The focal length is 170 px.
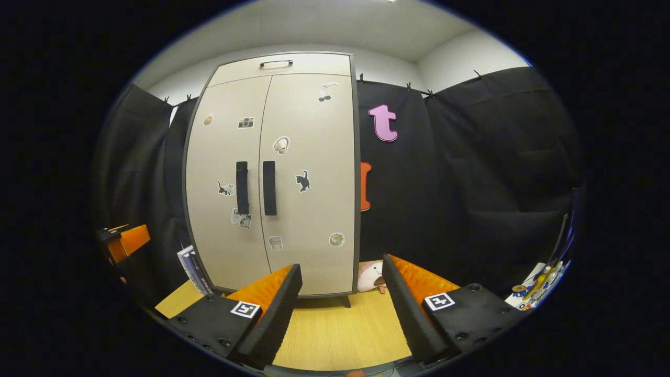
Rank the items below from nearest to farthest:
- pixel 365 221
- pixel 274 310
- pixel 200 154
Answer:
pixel 274 310, pixel 200 154, pixel 365 221

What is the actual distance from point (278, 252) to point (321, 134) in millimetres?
402

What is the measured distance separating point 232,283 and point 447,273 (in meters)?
1.21

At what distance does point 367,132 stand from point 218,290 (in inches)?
46.53

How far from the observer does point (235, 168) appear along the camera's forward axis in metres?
0.40

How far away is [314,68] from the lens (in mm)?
401

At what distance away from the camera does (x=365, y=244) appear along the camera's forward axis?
0.94m

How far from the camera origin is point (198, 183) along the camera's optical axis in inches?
15.02

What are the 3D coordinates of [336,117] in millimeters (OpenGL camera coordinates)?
(1, 243, -431)

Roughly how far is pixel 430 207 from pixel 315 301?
951mm

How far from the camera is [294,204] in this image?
440 mm

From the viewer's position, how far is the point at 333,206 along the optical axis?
457 mm

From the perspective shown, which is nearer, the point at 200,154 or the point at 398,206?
the point at 200,154

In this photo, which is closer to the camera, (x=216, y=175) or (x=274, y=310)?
(x=274, y=310)

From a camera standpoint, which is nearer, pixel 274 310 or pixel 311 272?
pixel 274 310

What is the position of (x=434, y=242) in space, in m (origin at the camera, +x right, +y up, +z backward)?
(0.669, -0.384, -0.957)

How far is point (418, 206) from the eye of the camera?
101.6 cm

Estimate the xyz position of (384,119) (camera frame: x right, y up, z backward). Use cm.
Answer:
(31.1, 52.7, -94.3)

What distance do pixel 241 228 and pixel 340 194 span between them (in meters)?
0.31

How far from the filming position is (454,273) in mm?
772

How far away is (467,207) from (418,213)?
1.144 feet

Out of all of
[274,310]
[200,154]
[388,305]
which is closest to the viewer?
[274,310]

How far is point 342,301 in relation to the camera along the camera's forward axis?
64.6 cm
